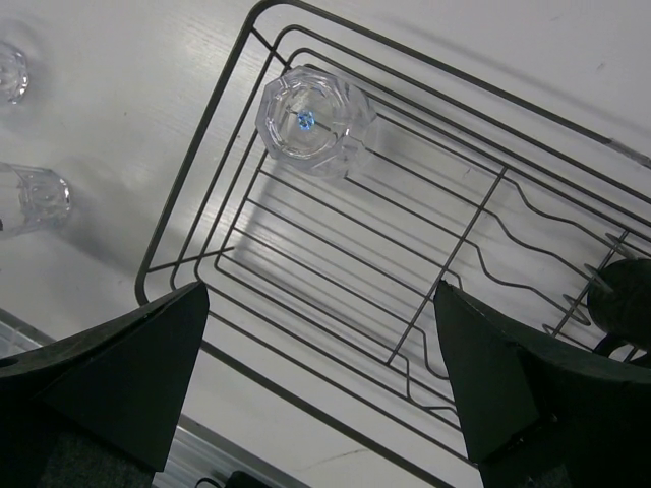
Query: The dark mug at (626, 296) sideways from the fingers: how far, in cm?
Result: Right 21.8 cm.
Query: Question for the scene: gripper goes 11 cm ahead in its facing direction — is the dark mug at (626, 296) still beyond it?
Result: No.
